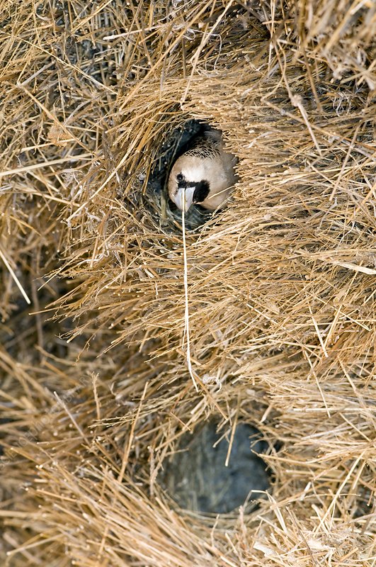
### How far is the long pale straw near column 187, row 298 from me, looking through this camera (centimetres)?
47.1

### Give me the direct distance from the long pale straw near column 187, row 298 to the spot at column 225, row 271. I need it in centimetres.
2.7

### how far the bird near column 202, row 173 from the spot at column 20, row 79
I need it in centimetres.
11.8

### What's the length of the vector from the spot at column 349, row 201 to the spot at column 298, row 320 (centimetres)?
7.3

